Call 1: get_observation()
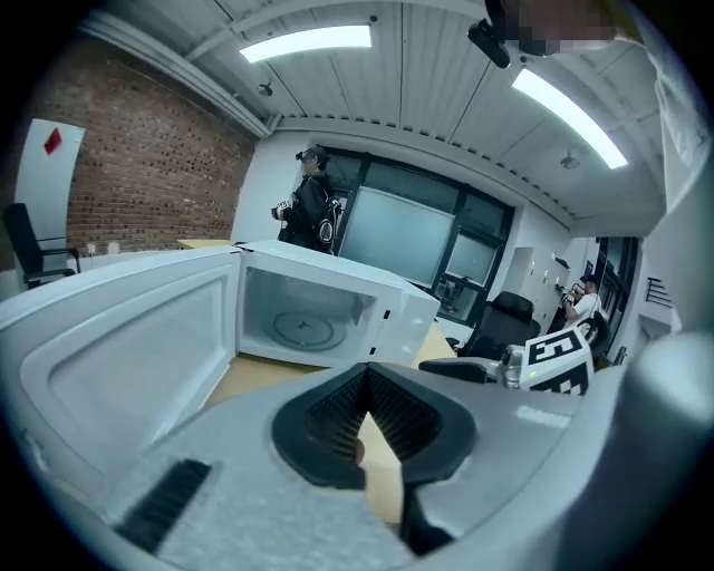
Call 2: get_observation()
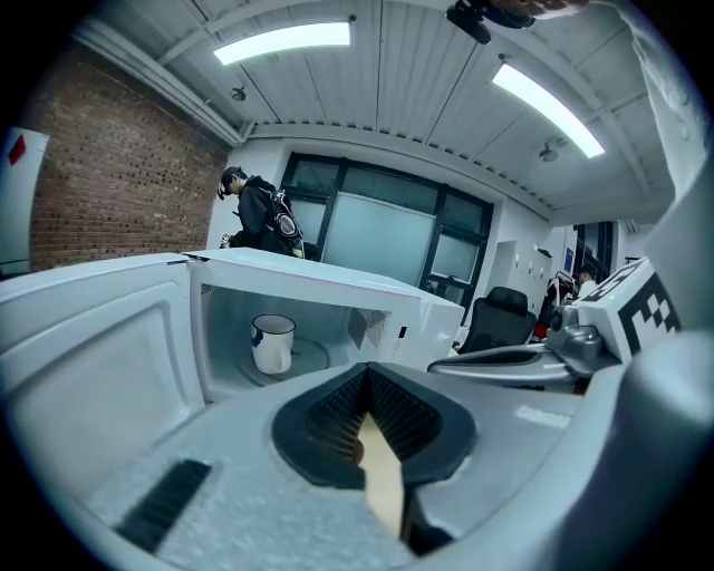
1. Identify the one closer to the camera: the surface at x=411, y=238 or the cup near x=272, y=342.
cup near x=272, y=342
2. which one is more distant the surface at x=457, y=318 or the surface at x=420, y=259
surface at x=420, y=259
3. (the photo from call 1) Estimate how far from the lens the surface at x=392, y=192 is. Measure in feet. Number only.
8.1
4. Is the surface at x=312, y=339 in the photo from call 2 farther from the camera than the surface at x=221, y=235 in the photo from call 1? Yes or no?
no
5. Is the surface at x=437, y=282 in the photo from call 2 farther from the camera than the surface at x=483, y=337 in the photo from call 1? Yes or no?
yes
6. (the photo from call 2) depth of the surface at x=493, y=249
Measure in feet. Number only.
7.2
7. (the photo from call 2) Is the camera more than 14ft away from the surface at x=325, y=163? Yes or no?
no
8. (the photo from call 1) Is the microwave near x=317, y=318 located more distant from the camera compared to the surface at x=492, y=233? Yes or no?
no
